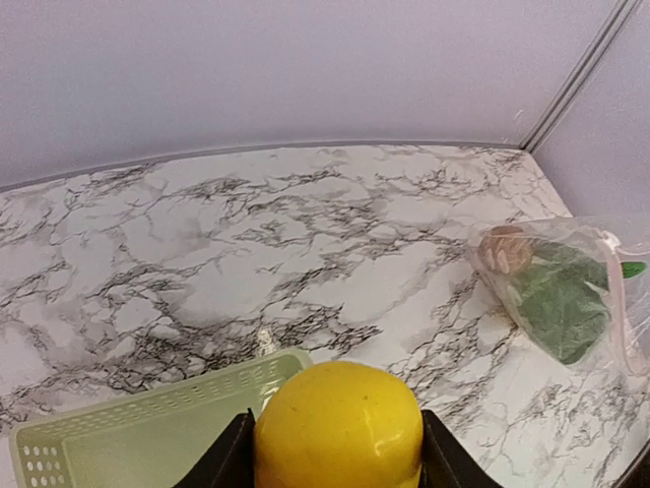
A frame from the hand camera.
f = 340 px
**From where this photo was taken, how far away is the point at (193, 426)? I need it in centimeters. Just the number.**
29.9

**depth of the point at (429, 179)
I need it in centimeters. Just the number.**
57.2

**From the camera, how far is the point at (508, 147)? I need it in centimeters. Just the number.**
72.2

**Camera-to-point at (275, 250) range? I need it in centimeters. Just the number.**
43.3

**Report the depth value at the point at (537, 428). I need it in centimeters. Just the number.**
36.9

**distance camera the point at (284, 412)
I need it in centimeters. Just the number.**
6.8

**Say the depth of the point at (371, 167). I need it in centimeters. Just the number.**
55.5

